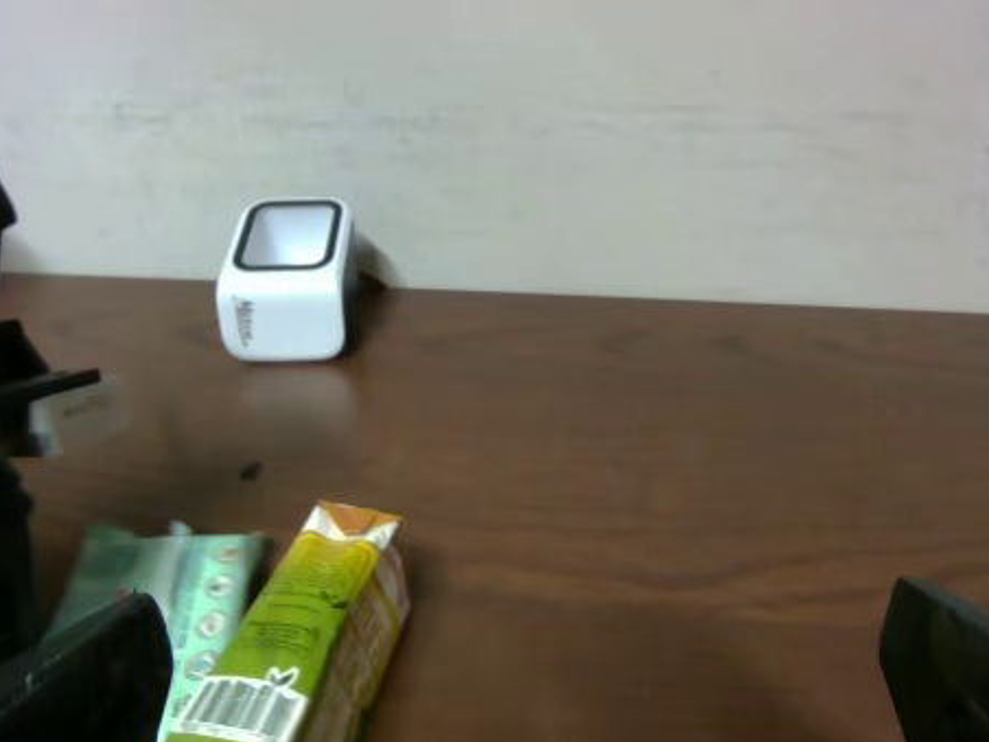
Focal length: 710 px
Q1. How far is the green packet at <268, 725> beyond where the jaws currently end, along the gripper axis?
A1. ~7.3 cm

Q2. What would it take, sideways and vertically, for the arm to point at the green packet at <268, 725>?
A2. Left 7.1 cm; down 10.2 cm

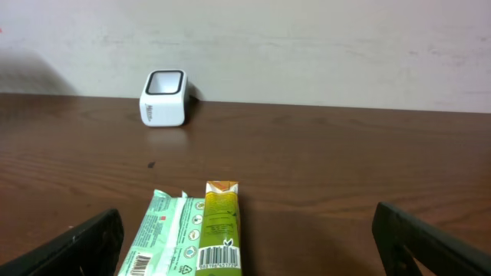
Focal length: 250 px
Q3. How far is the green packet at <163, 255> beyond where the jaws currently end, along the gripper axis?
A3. ~9.9 cm

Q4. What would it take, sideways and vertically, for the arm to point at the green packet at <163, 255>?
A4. Left 7.9 cm; down 13.5 cm

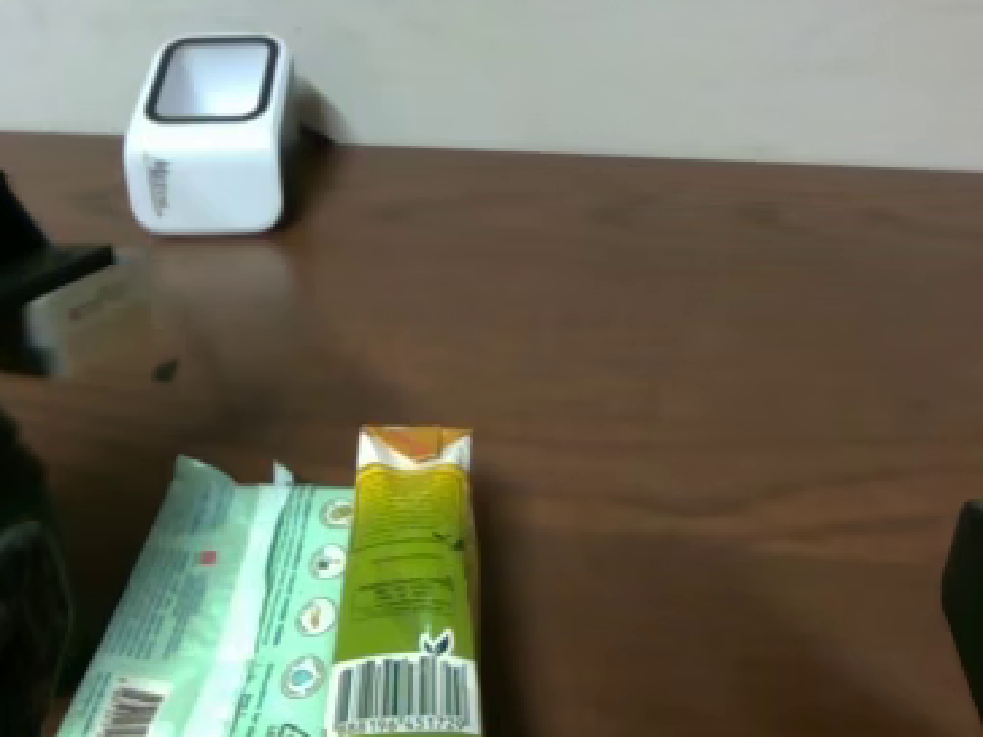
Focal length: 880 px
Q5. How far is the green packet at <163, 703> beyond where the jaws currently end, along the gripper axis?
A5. ~9.5 cm

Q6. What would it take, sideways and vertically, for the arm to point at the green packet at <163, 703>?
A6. Left 9.0 cm; down 13.6 cm

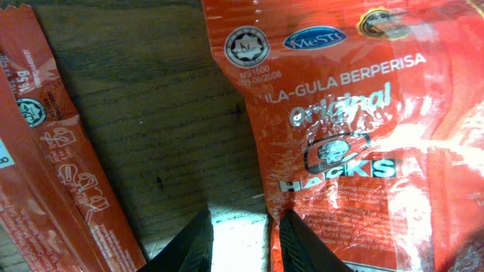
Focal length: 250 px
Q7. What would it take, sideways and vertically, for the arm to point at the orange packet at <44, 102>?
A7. Left 5.5 cm; up 5.1 cm

